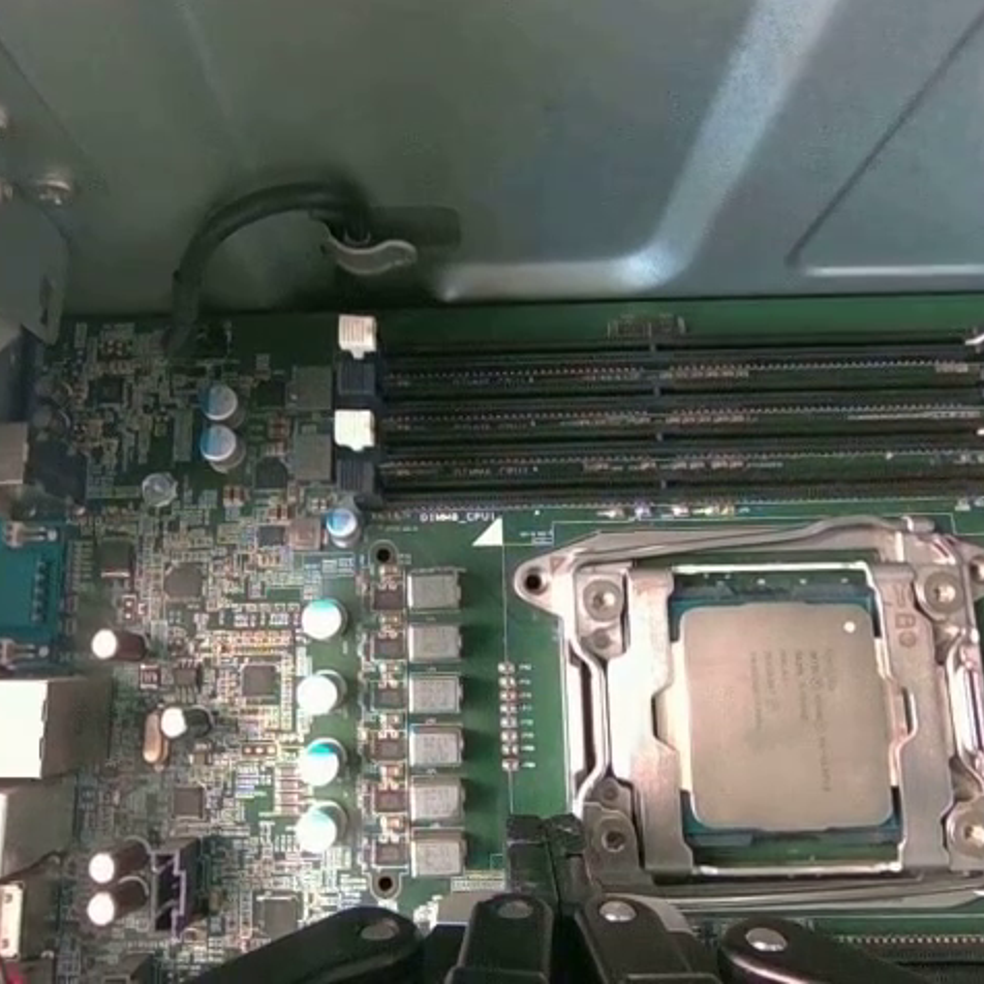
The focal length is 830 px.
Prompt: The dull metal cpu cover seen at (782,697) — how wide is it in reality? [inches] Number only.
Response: 1.7

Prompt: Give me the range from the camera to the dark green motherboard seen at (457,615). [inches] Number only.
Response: 6.8

